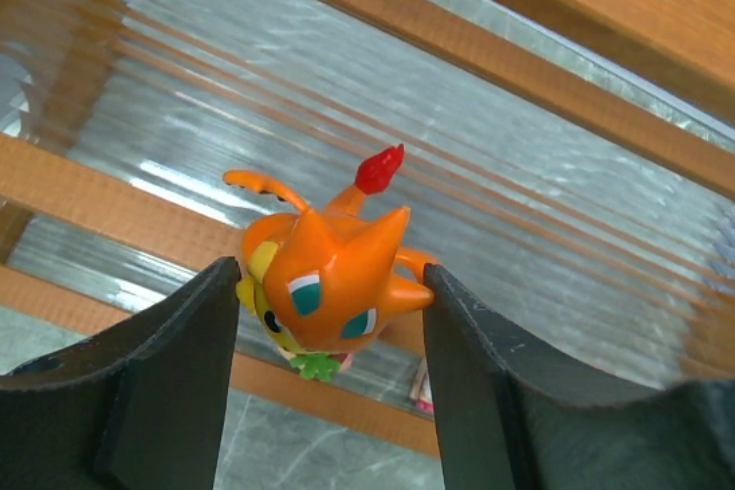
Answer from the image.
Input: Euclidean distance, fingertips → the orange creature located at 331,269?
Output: approx 1.9 centimetres
